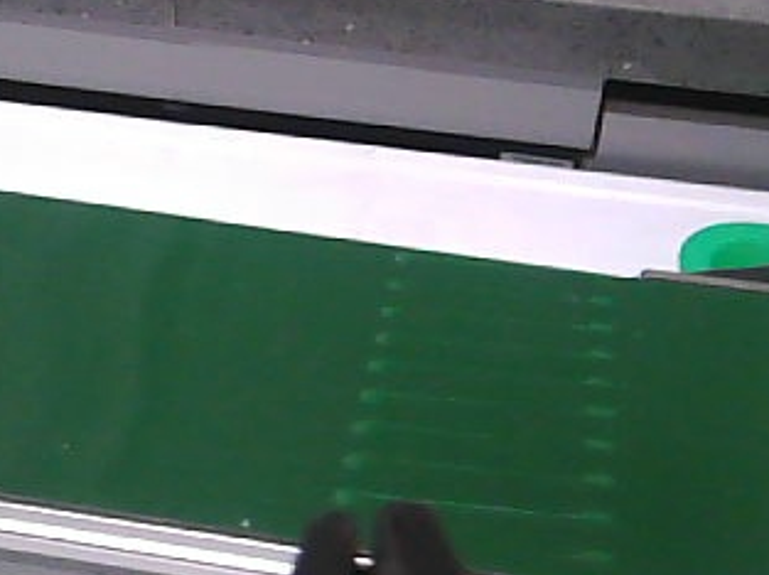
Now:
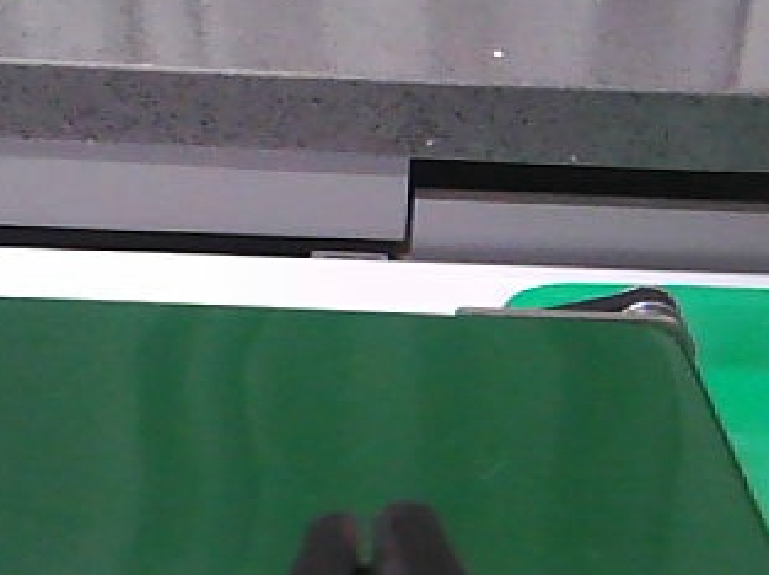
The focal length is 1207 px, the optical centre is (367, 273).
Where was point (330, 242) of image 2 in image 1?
[519, 145]
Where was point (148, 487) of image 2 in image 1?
[368, 432]
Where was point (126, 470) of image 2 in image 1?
[350, 413]
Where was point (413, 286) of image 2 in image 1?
[593, 208]
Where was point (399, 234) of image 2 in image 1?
[586, 144]
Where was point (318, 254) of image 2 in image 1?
[506, 156]
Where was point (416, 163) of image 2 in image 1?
[611, 83]
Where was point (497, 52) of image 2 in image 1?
out of view
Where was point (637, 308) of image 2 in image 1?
out of view
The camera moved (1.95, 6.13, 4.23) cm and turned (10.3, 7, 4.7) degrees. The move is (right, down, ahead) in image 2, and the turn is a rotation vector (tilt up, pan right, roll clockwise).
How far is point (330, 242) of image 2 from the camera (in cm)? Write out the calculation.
Match in image 1: (519, 145)
Lens distortion: small
Corrected for the turn = (519, 145) rotated by (-10.3, -7, -4.7) degrees = (368, 357)
Shift in y = 357 - 242 = 115 px
Pixels from centre = 357 - 273 = 84 px
Depth = (focal length · move down - pixels from centre · move ahead) / shift = (1207 · 6.13 - 84 · 4.23) / 115 = (7398.91 - 355.32) / 115 = 7043.59 / 115 = 61.2 cm
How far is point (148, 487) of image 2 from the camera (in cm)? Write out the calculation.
Match in image 1: (368, 432)
Lens distortion: small
Corrected for the turn = (368, 432) rotated by (-10.3, -7, -4.7) degrees = (239, 668)
Shift in y = 668 - 487 = 181 px
Pixels from centre = 668 - 273 = 395 px
Depth = (focal length · move down - pixels from centre · move ahead) / shift = (1207 · 6.13 - 395 · 4.23) / 181 = (7398.91 - 1670.85) / 181 = 5728.06 / 181 = 31.6 cm
